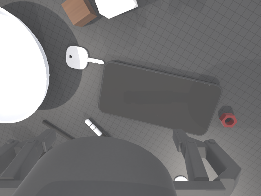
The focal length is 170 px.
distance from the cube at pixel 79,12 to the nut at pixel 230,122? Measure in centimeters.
21.9
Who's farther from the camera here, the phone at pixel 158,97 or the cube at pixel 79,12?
phone
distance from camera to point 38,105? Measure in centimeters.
19.6
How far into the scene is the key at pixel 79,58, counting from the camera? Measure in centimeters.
21.1
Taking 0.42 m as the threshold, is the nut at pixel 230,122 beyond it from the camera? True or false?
False
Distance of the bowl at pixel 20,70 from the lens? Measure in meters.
0.225
